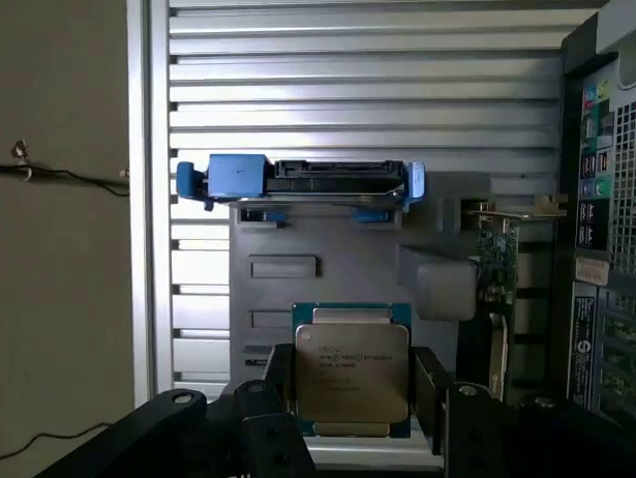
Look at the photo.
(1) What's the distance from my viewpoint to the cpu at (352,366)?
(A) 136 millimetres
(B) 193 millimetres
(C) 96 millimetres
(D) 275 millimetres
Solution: (A) 136 millimetres
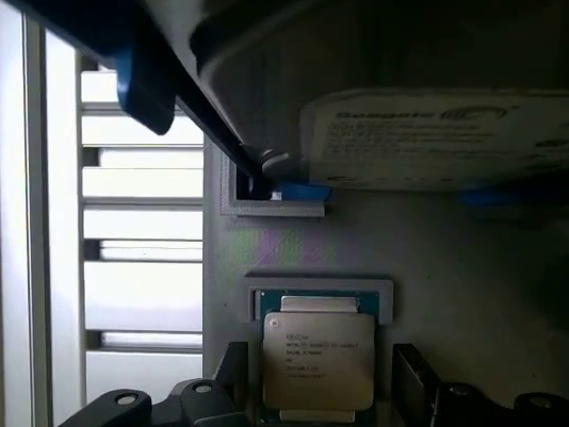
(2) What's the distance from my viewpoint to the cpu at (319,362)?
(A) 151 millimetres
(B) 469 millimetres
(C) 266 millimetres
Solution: (A) 151 millimetres
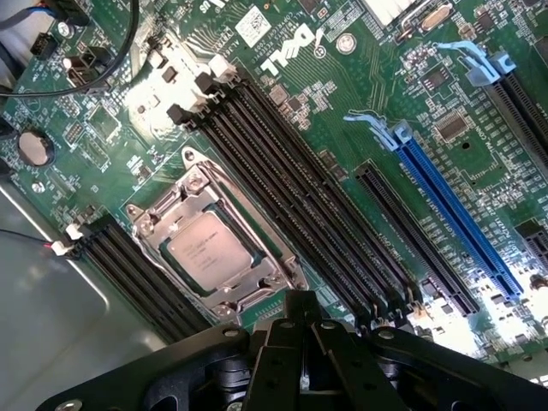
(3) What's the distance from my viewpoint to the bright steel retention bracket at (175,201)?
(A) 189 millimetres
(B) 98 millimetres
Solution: (A) 189 millimetres
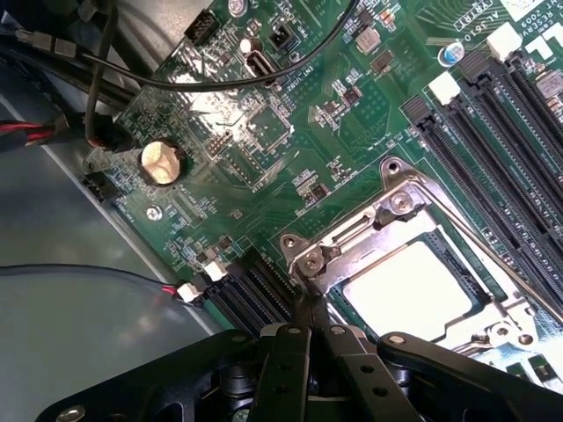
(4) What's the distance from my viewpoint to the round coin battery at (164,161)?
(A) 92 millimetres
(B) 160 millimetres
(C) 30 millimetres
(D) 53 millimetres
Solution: (B) 160 millimetres
